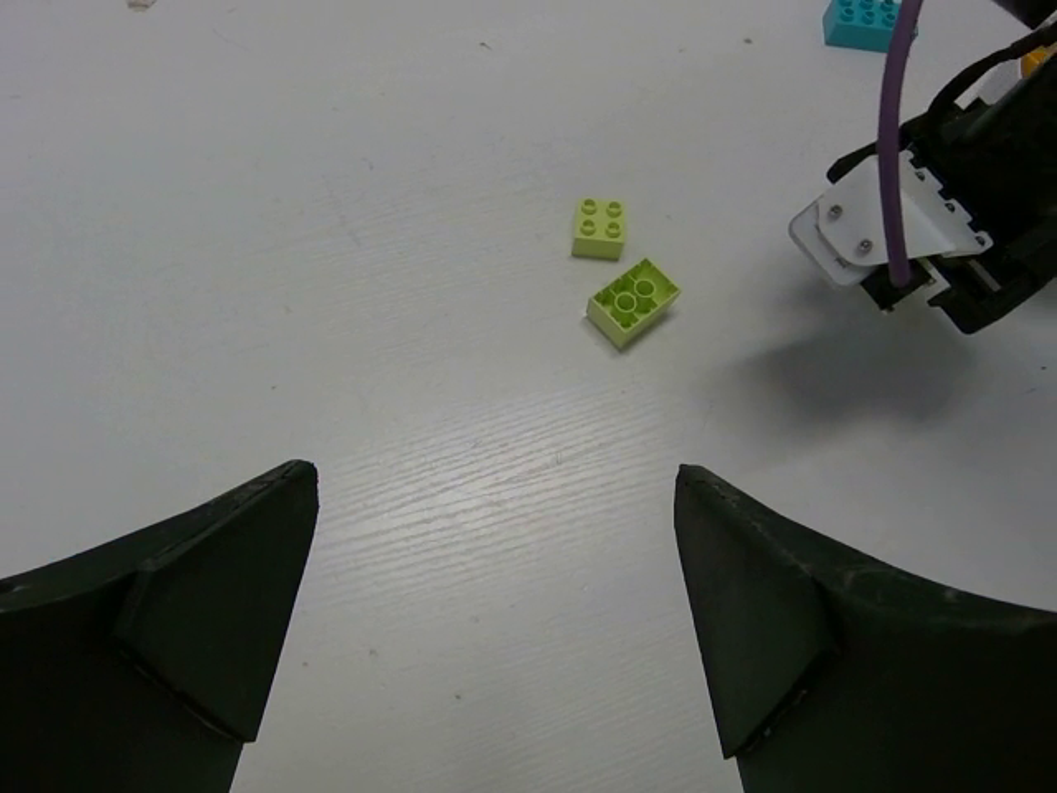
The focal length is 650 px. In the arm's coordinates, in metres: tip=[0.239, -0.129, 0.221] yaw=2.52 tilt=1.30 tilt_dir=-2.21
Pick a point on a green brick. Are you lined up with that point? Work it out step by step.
Green brick: at (639, 296)
Spot straight below the gripper: (480, 596)
Gap right in the image ≈ 0.091 m
Gap up in the image ≈ 0.172 m
Image right, in the arm's axes = (cos(yaw), sin(yaw)) = (cos(2.52), sin(2.52)) = (-0.813, 0.582)
Image up, in the arm's axes = (-sin(yaw), cos(yaw)) = (-0.582, -0.813)
Move = gap right × image right + gap up × image up = 0.091 × (-0.813, 0.582) + 0.172 × (-0.582, -0.813) = (-0.174, -0.087) m
Goal = tip + move = (0.239, -0.129) + (-0.174, -0.087) = (0.065, -0.216) m
Distance to move = √((-0.174)² + (-0.087)²) = 0.195 m
Lined up (within 0.02 m)? 0.195 ≥ 0.02, so no
